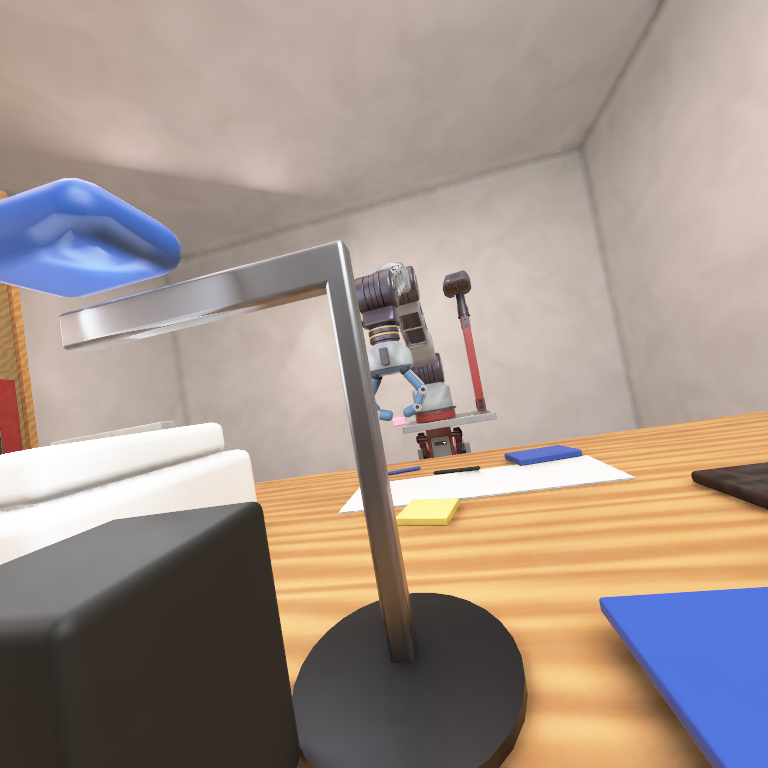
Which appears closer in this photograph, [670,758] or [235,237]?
[670,758]

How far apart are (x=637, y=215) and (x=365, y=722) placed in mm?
3350

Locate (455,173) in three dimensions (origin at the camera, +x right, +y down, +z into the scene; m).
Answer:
(0.690, -2.033, 3.168)

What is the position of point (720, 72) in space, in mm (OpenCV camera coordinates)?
(1729, -1601, 1686)

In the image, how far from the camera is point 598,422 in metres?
3.030

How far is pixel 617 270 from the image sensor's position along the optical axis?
287.8 cm

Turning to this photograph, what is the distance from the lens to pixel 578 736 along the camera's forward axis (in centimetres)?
21.0

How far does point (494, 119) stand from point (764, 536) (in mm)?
3199

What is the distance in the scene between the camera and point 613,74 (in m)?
2.376

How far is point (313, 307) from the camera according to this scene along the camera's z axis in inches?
139.11

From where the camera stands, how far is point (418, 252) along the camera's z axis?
3345 millimetres

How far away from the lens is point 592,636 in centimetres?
28.5

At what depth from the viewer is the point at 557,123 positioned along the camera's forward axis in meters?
2.755

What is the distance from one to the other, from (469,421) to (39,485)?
42.86 inches

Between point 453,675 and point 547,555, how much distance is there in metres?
0.233

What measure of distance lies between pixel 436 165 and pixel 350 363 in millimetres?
3411

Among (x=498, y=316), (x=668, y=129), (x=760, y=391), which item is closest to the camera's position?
(x=760, y=391)

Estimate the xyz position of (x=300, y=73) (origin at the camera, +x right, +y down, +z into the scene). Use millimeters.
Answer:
(-505, -1877, 1984)

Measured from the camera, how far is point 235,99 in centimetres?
207.2

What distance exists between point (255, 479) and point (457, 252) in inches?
126.70

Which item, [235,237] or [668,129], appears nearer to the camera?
[668,129]

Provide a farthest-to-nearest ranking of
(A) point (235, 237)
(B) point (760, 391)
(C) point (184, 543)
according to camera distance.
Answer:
(A) point (235, 237)
(B) point (760, 391)
(C) point (184, 543)

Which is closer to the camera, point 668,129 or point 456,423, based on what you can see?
point 456,423
